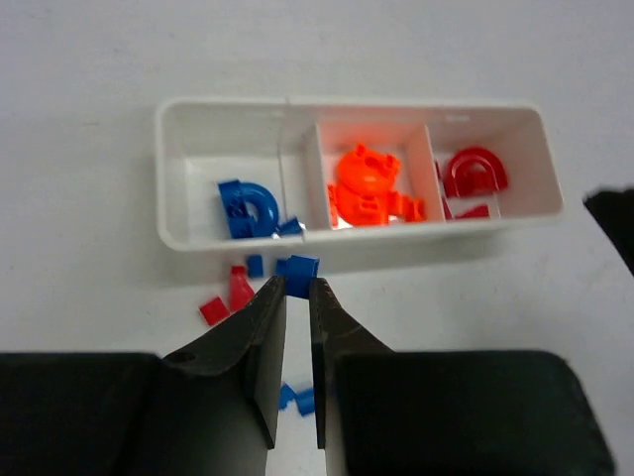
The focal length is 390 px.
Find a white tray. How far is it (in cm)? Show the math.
Location: (282, 144)
Endpoints: (356, 99), (361, 251)
Span in the image = √((361 − 356)² + (251 − 99)²) = 152 px
Actual span ≈ 11.3 cm
Distance = focal length × actual span ÷ span in the image = 390 × 11.3 ÷ 152 = 29.0 cm
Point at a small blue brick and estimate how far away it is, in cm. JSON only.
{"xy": [254, 262], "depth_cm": 27.8}
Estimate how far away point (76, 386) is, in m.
0.03
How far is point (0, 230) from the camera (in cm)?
25.5
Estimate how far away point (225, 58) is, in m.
0.32
